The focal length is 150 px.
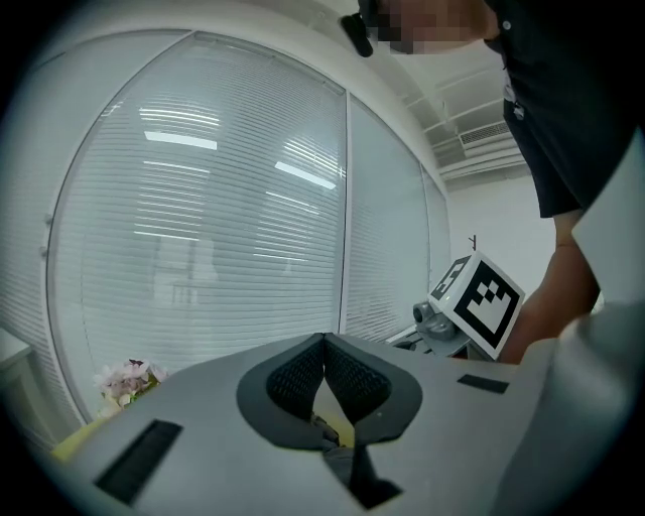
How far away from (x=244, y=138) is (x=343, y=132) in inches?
21.51

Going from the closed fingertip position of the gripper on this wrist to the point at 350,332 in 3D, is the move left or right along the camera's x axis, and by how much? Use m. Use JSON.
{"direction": "right", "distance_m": 0.119}

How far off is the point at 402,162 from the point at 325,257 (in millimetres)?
1170

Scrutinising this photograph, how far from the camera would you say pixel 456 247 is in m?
1.815

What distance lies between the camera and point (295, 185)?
21.04 inches

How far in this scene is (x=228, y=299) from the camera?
39.7 cm

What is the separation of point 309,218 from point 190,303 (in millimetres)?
479

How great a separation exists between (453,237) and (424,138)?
1.585 m

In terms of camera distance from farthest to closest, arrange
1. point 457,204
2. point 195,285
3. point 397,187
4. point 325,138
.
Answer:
point 457,204, point 397,187, point 325,138, point 195,285

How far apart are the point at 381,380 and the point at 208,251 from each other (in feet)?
1.562

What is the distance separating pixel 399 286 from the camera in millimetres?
905

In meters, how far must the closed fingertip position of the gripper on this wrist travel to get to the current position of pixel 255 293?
0.400

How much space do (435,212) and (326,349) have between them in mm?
2001

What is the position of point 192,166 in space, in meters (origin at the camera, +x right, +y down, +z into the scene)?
(-0.390, -0.280, 0.335)

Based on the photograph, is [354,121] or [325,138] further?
[354,121]

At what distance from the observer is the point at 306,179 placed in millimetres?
562

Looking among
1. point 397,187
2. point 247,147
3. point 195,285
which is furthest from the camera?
point 397,187

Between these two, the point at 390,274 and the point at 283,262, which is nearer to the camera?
the point at 283,262

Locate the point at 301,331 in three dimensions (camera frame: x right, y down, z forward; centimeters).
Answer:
(-7.5, 26.3, 52.5)

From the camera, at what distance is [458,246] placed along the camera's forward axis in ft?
5.903

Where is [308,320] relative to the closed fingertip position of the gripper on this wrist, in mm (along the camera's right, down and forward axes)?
(-58, 178, 435)

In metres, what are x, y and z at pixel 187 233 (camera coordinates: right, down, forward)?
(-0.371, -0.072, 0.339)

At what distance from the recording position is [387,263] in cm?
83.4

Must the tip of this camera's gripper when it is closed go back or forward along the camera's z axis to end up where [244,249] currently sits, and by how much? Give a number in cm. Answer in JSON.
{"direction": "forward", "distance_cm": 32.0}

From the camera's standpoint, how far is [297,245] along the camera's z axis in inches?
20.97

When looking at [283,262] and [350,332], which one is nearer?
[283,262]

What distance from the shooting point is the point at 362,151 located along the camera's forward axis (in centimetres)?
77.3
